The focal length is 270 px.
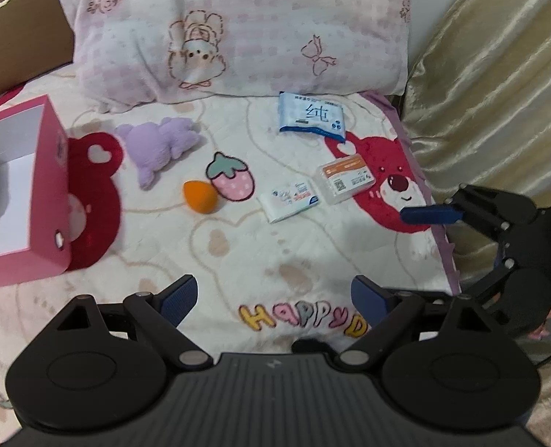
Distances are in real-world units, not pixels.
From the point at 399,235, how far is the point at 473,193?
0.24m

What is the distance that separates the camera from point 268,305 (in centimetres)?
33.3

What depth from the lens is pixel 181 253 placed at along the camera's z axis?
1.073 ft

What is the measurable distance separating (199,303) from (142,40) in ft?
1.24

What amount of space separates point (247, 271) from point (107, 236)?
7.41 inches

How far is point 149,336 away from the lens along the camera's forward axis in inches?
2.64

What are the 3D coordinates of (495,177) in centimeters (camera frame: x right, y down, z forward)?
(58.6, -11.5, 54.8)

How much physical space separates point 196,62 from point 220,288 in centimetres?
33.1

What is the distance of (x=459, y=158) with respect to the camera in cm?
63.4

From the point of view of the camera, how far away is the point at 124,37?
0.28m

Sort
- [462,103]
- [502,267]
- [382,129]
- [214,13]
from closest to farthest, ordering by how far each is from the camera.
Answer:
[502,267] < [214,13] < [382,129] < [462,103]

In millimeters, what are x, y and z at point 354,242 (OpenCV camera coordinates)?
(120, 28, 403)

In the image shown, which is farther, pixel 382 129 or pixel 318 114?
pixel 382 129

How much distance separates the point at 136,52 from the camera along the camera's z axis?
30.0cm

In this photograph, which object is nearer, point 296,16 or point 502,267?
point 502,267

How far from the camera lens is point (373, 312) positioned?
113 mm

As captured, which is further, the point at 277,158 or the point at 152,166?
the point at 277,158

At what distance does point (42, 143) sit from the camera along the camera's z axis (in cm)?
21.2

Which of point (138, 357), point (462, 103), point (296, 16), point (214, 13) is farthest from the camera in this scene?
point (462, 103)

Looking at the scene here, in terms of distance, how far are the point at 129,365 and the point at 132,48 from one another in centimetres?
41.2

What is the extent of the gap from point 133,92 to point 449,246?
62.4 cm

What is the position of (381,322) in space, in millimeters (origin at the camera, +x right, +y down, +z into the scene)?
(33, 31, 78)

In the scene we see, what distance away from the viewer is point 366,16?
1.227 feet
